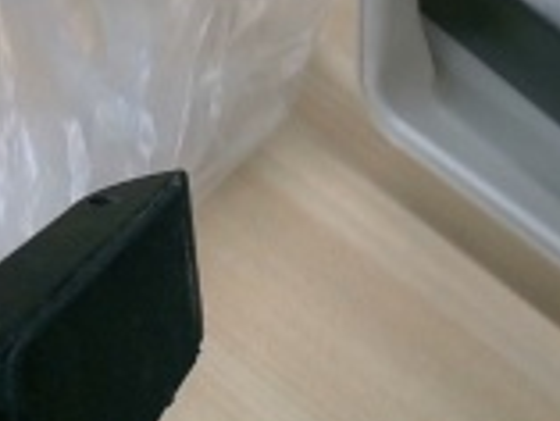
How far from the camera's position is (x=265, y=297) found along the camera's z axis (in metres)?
0.234

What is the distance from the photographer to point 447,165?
0.229m

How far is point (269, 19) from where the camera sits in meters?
0.257

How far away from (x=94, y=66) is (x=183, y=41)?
2.9 centimetres

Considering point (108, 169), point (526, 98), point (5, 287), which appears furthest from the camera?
point (108, 169)

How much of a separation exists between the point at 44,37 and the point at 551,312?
0.178 metres

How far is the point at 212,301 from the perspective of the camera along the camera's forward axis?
0.237 m

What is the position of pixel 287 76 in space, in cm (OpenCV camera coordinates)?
(0.3, -4.3, 25.0)

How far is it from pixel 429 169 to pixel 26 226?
12.0cm

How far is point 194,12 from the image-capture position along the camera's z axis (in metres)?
0.263

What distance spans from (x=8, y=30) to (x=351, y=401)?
0.511 ft

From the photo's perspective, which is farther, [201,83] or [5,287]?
[201,83]

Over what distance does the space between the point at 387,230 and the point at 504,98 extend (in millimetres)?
54

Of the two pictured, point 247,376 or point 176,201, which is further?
point 247,376

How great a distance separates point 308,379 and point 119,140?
9.5cm

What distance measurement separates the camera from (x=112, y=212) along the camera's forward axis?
8.9 cm

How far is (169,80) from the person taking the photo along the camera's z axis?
0.258 metres

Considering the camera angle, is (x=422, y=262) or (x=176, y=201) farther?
(x=422, y=262)

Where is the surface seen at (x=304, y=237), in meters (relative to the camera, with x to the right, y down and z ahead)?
(0.008, 0.008, 0.236)

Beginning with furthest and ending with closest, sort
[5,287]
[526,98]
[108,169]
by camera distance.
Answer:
[108,169], [526,98], [5,287]

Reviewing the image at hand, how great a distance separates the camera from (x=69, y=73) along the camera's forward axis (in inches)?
10.28

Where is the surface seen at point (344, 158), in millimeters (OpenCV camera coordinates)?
(20, -16, 240)

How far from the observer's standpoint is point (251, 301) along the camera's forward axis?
0.235 metres
